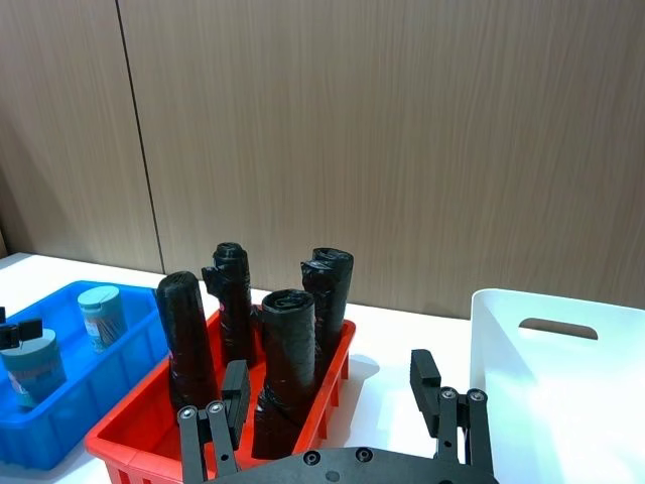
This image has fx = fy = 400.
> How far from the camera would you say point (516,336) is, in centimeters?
45.6 cm, roughly.
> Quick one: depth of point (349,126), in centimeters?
About 55.3 cm from the camera.
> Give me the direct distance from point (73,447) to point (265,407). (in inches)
I'd say 7.9 in.
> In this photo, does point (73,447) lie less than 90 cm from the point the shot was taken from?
yep
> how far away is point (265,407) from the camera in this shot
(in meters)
0.363 m, roughly.
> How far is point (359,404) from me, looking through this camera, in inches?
Estimated at 17.6 in.
